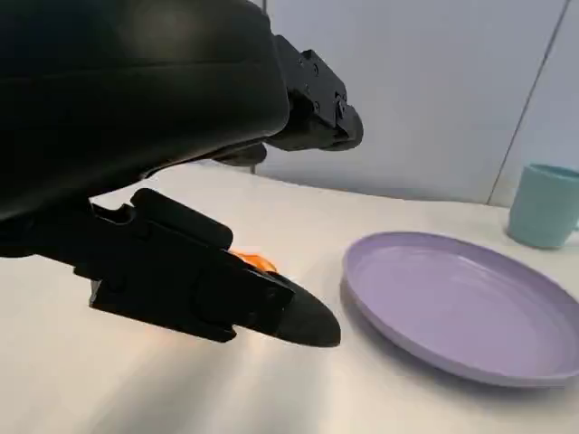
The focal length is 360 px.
(1) Find the real distance, not the image one, between the point at (367,200) and the point at (450,204). In cm, please. Use a full sentence.
Solution: Measured in 3D, the distance from the point at (367,200) to the point at (450,204) is 13.2 cm.
(2) What's farther from the viewpoint: the point at (450,204) or the point at (565,341)? Use a full sentence.
Solution: Depth comparison of the point at (450,204) and the point at (565,341): the farther is the point at (450,204).
(3) Work out which of the point at (520,347) and the point at (367,200) is closer to the camera. Use a full sentence.
Solution: When the point at (520,347) and the point at (367,200) are compared by distance to the camera, the closer is the point at (520,347).
